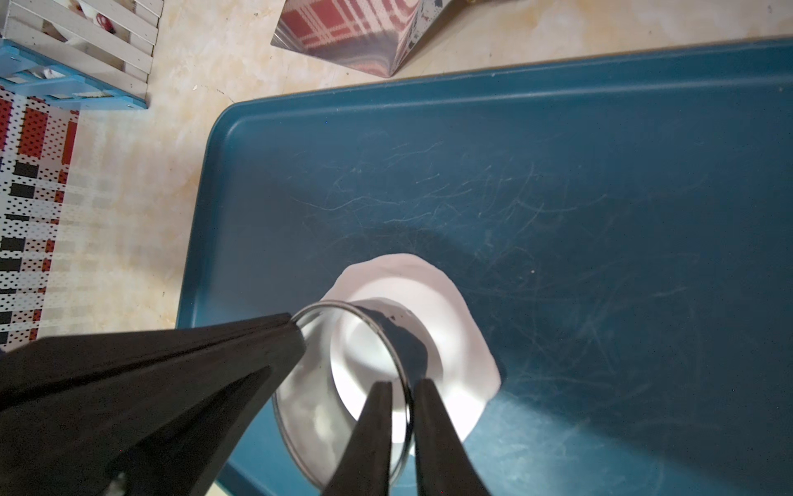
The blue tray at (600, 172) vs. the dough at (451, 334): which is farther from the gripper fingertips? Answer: The blue tray.
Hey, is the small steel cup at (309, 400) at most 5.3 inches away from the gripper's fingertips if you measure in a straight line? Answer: Yep.
